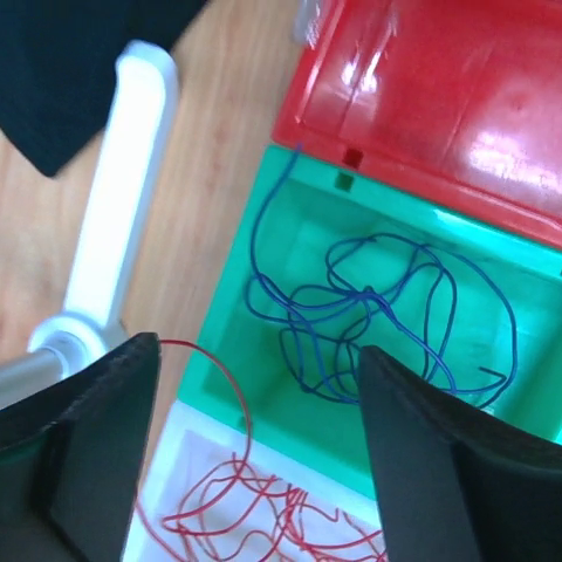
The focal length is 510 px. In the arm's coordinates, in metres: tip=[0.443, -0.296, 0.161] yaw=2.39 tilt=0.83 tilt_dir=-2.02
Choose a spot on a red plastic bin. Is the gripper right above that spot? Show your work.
Red plastic bin: at (545, 111)
Spot straight below the gripper: (336, 300)
Error right in the image ≈ 0.097 m
Error up in the image ≈ 0.095 m
Image right, in the arm's axes = (cos(yaw), sin(yaw)) = (cos(2.39), sin(2.39)) = (-0.731, 0.683)
Image up, in the arm's axes = (-sin(yaw), cos(yaw)) = (-0.683, -0.731)
Move = error right × image right + error up × image up = 0.097 × (-0.731, 0.683) + 0.095 × (-0.683, -0.731) = (-0.136, -0.003) m
New position = tip + move = (0.443, -0.296) + (-0.136, -0.003) = (0.307, -0.299) m
Length of the move = √((-0.136)² + (-0.003)²) = 0.136 m
Lined up (within 0.02 m)? 0.136 ≥ 0.02, so no
